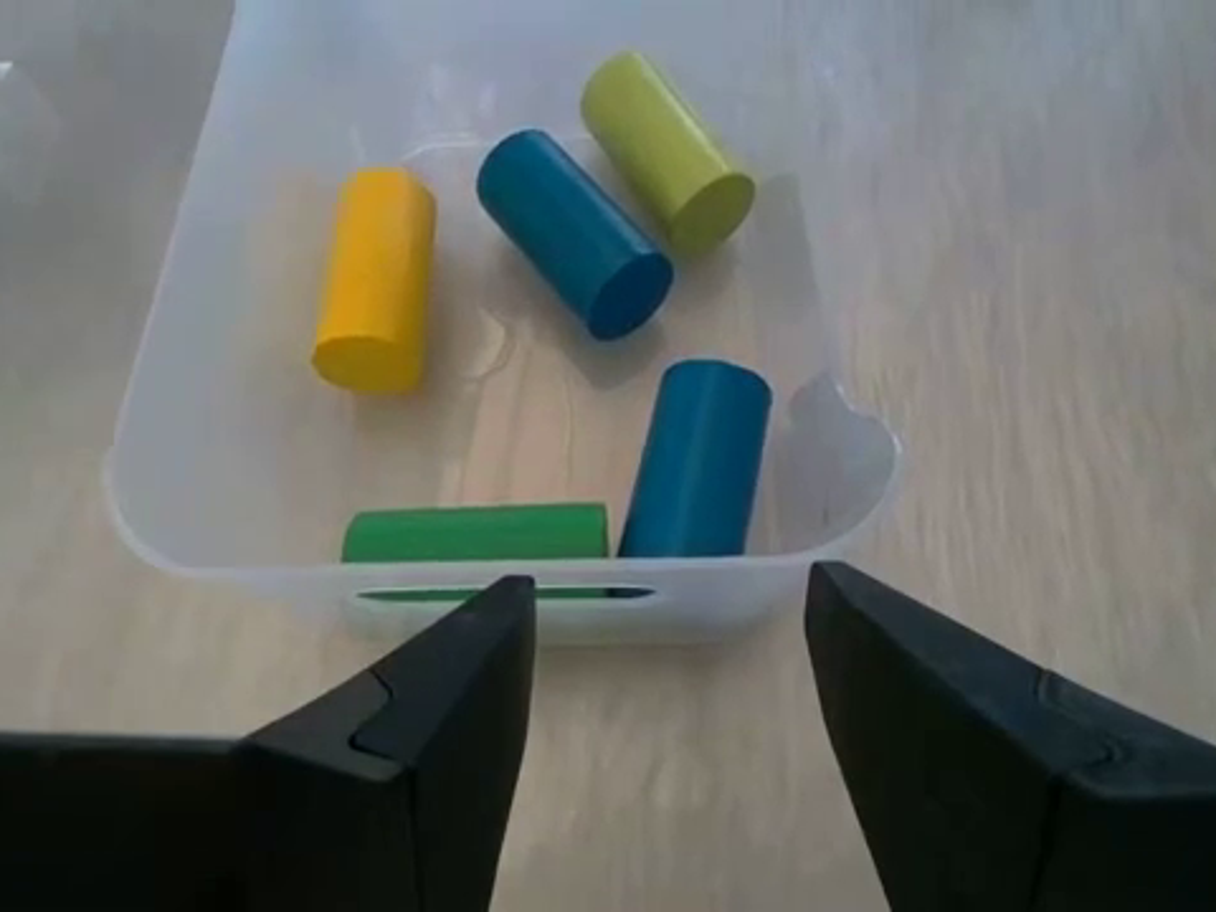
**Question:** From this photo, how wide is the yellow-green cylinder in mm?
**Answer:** 26 millimetres wide.

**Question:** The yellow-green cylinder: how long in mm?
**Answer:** It's about 64 millimetres long.

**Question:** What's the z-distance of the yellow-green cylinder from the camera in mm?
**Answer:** 225 millimetres or so.

